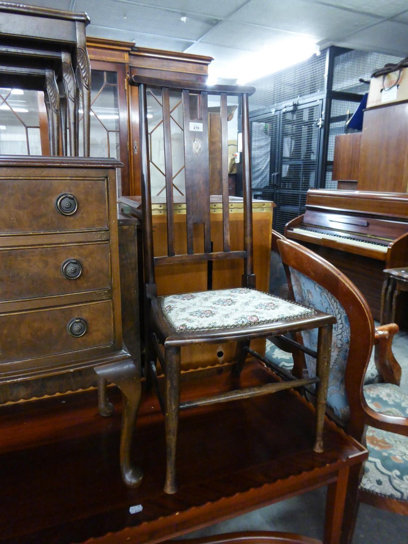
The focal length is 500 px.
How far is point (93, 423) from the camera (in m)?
1.227
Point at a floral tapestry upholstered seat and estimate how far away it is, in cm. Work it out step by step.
Position in the image: (226, 309)
Opposite edges: (162, 311), (312, 309)
Span in pixels = √((312 − 162)² + (311 − 309)²) = 150 px
Actual span ≈ 33.1 cm
Depth = focal length × actual span / span in pixels = 500 × 33.1 / 150 = 110.3 cm
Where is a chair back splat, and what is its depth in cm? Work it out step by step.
Position in the image: (193, 173)
Opposite edges: (185, 81), (202, 259)
Span in pixels = √((202 − 185)² + (259 − 81)²) = 179 px
Actual span ≈ 44.8 cm
Depth = focal length × actual span / span in pixels = 500 × 44.8 / 179 = 125.1 cm
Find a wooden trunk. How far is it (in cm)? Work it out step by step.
Position in the image: (210, 268)
Opposite edges: (211, 198), (218, 363)
Span in pixels = √((218 − 211)² + (363 − 198)²) = 165 px
Actual span ≈ 47.1 cm
Depth = focal length × actual span / span in pixels = 500 × 47.1 / 165 = 142.7 cm
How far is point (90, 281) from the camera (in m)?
0.972
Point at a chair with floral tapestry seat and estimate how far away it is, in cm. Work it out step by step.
Position in the image: (211, 303)
Opposite edges: (175, 489), (178, 81)
Span in pixels = √((178 − 175)² + (489 − 81)²) = 408 px
Actual span ≈ 96.5 cm
Depth = focal length × actual span / span in pixels = 500 × 96.5 / 408 = 118.3 cm
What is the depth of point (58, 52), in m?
1.110
